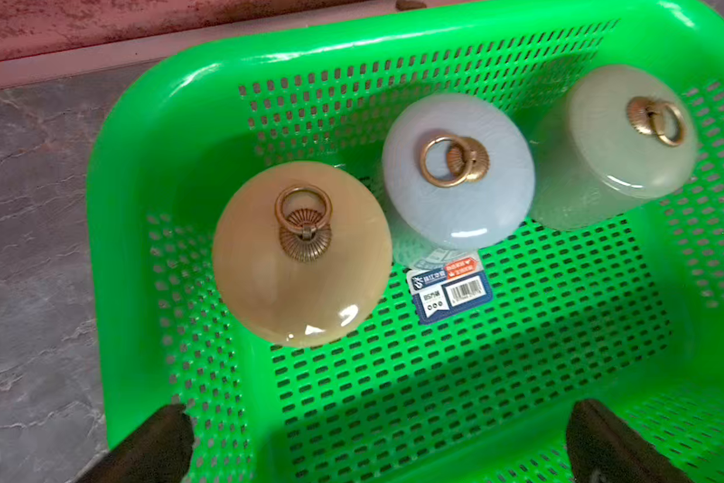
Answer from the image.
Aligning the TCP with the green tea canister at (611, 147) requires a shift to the right.
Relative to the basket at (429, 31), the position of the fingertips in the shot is lower.
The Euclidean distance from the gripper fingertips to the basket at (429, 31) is 18.1 centimetres.
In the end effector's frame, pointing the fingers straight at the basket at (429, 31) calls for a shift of 2.7 centimetres right and 6.6 centimetres up.
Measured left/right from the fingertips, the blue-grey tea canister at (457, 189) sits 3.8 centimetres right.
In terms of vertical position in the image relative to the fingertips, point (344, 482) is further down.
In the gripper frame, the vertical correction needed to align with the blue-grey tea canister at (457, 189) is 0.6 centimetres up.
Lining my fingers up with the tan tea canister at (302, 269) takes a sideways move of 3.2 centimetres left.
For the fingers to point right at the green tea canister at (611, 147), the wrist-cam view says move up.
